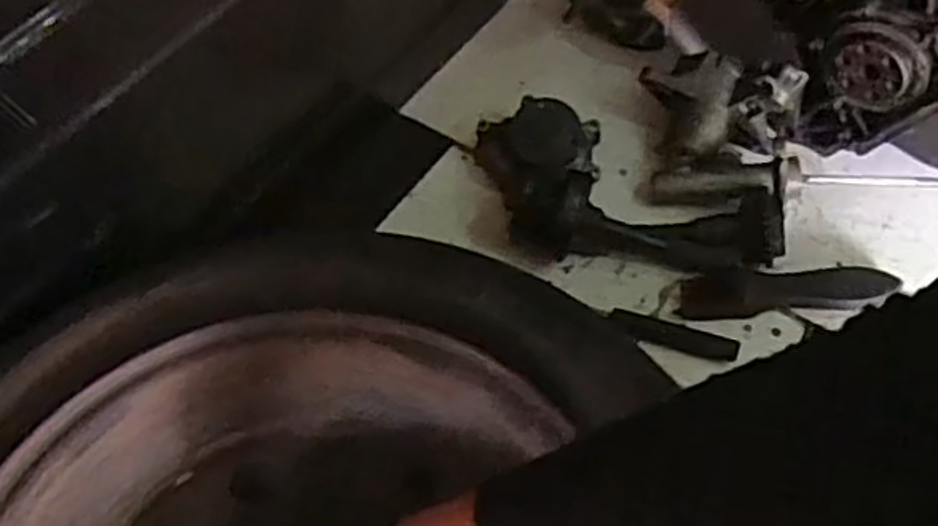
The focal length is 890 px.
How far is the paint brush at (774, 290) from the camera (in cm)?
75.1
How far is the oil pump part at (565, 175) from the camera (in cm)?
77.7
